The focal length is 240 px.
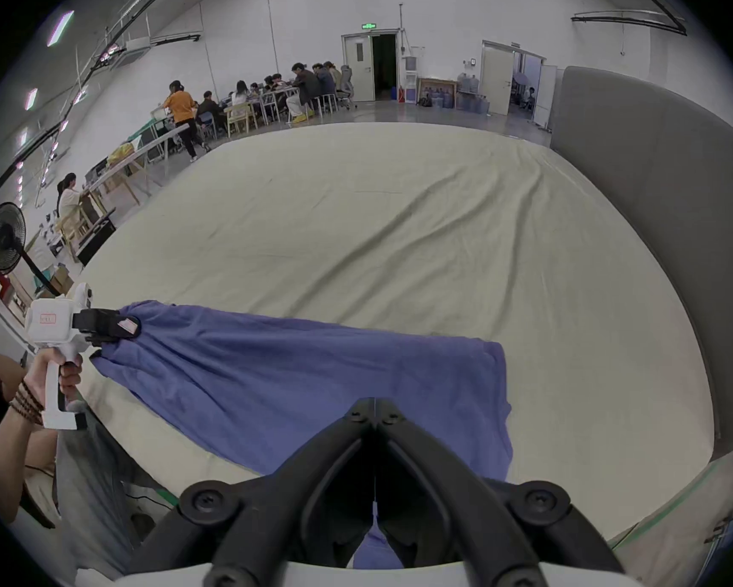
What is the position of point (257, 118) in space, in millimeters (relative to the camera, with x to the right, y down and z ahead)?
(-2494, -3972, 4213)

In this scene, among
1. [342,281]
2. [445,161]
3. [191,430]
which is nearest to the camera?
[191,430]

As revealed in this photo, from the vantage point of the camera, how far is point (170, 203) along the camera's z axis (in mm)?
682

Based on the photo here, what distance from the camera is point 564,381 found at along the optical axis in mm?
215

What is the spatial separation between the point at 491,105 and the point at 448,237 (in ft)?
23.907

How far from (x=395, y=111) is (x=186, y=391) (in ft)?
19.107

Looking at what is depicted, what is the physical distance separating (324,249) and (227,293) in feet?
0.567

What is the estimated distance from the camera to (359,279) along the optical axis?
338 millimetres

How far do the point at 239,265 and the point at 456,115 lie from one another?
5.780 meters

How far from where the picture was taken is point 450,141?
0.780 m

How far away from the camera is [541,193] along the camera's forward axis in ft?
1.651

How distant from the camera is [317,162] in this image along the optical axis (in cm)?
67.0

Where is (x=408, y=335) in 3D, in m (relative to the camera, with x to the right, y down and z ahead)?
(0.047, 0.048, 0.267)

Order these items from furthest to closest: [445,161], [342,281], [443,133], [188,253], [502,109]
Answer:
[502,109] → [443,133] → [445,161] → [188,253] → [342,281]

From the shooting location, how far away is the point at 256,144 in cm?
101.0

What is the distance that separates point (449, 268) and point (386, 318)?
4.97 inches

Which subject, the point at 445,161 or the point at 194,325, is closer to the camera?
the point at 194,325

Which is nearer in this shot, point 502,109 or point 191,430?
point 191,430

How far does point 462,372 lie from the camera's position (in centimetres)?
18.8

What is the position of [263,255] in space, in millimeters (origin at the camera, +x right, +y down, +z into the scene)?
(-178, -67, 393)

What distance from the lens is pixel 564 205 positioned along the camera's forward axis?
0.470m

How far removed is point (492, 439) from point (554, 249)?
0.374 meters

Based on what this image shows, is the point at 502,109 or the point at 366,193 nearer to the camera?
the point at 366,193
